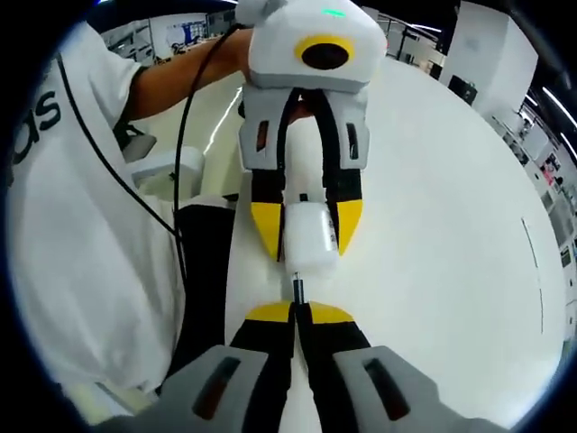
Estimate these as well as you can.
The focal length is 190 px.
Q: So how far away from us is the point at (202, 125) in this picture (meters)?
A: Estimated at 1.559 m.
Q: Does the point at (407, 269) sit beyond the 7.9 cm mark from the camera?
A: Yes
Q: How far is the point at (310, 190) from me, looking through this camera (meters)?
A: Depth: 0.191 m.
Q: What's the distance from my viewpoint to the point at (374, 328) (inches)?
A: 4.9 in.
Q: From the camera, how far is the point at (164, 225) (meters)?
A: Approximately 0.175 m.
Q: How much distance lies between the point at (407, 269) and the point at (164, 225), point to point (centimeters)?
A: That's roughly 25.6 cm.
